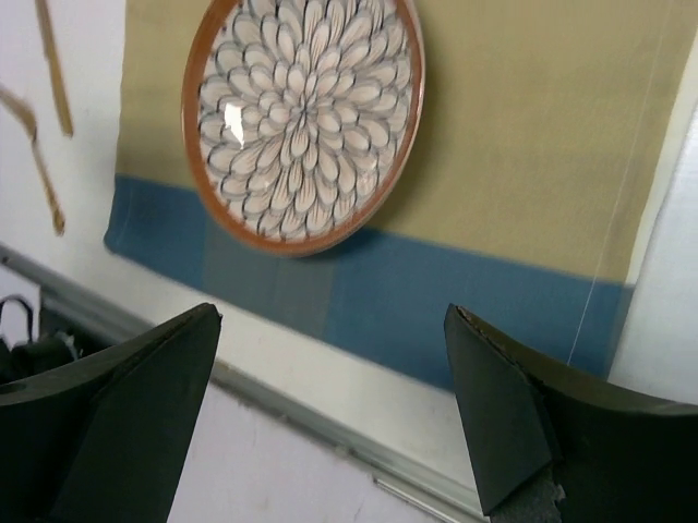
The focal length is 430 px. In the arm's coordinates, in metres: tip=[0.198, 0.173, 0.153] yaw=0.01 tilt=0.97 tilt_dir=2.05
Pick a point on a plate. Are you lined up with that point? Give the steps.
Plate: pixel (303, 89)
Where the gripper would land if lowered vertically: (463, 284)
Offset right in the image ≈ -0.116 m
Offset up in the image ≈ 0.135 m
Image right, in the arm's axes = (cos(yaw), sin(yaw)) = (cos(0.01), sin(0.01)) = (1.000, 0.010)
Image up, in the arm's axes = (-sin(yaw), cos(yaw)) = (-0.010, 1.000)
Move = offset right × image right + offset up × image up = -0.116 × (1.000, 0.010) + 0.135 × (-0.010, 1.000) = (-0.117, 0.134) m
New position = tip + move = (0.198, 0.173) + (-0.117, 0.134) = (0.081, 0.307) m
Distance to move = √((-0.117)² + 0.134²) = 0.178 m
Lined up (within 0.02 m)? 0.178 ≥ 0.02, so no
